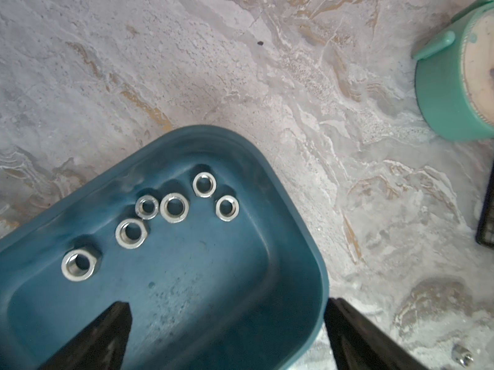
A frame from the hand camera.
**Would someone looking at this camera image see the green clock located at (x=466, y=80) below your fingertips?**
no

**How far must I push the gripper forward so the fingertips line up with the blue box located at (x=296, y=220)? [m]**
approximately 0.053m

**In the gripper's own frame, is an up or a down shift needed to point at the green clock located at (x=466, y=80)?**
up

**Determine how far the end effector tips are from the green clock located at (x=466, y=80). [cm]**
approximately 28.7cm

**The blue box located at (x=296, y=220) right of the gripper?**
yes

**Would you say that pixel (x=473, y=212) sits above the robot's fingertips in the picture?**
yes

